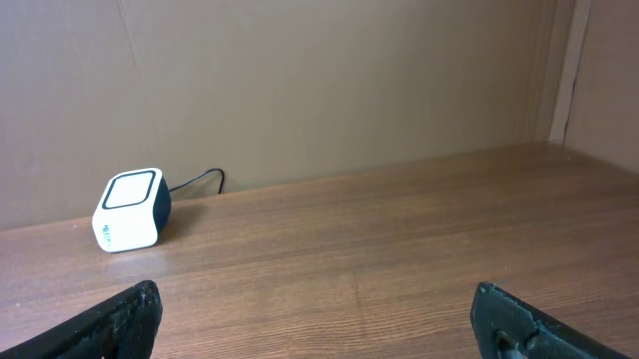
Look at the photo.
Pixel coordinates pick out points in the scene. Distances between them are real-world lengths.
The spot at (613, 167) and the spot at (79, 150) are 931 millimetres apart.
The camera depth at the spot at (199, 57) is 549 millimetres.
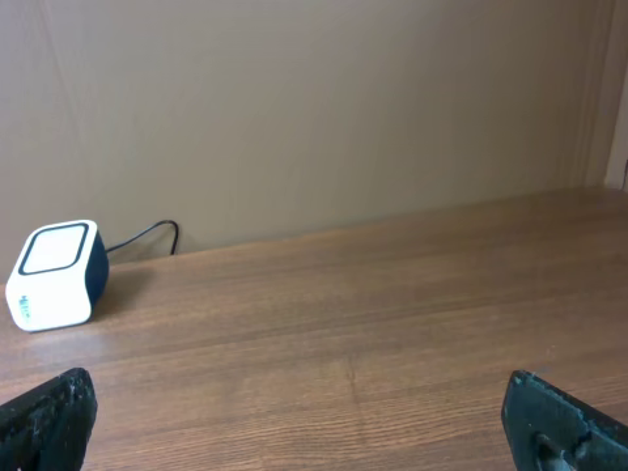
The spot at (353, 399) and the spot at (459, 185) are 428 millimetres apart.
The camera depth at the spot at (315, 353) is 394 millimetres.
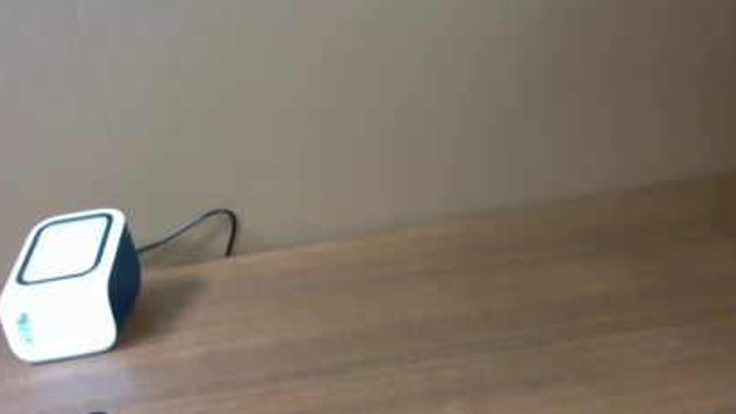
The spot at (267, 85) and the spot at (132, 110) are 137 millimetres apart.
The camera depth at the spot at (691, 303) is 430 millimetres.
